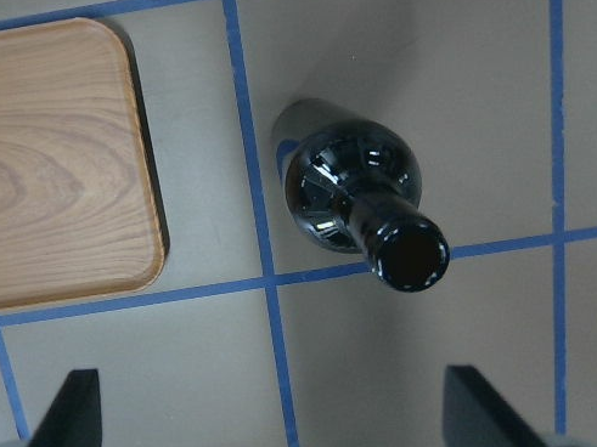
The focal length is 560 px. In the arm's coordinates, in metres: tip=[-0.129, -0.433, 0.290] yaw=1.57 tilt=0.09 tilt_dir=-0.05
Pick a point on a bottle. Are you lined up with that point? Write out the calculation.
Bottle: at (349, 174)
Spot straight below the gripper: (243, 176)
Gap right in the picture ≈ 0.048 m
Gap up in the picture ≈ 0.035 m
Picture right, in the arm's axes = (cos(yaw), sin(yaw)) = (cos(1.57), sin(1.57)) = (0.001, 1.000)
Picture up, in the arm's axes = (-sin(yaw), cos(yaw)) = (-1.000, 0.001)
Move = gap right × picture right + gap up × picture up = 0.048 × (0.001, 1.000) + 0.035 × (-1.000, 0.001) = (-0.035, 0.048) m
Goal = tip + move = (-0.129, -0.433) + (-0.035, 0.048) = (-0.164, -0.385) m
Length of the move = √((-0.035)² + 0.048²) = 0.059 m
Lined up (within 0.02 m)? 0.059 ≥ 0.02, so no
